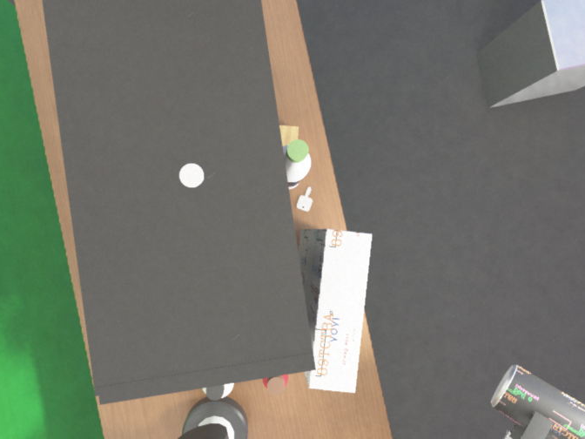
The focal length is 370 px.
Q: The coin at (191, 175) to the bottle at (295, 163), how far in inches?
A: 8.1 inches.
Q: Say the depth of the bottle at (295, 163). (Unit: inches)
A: 21.2 inches.
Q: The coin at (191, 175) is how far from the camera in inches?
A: 14.4 inches.
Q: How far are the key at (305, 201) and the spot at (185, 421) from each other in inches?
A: 18.7 inches.
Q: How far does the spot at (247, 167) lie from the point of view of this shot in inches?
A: 14.6 inches.
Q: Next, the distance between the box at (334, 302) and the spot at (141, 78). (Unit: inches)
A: 12.7 inches.
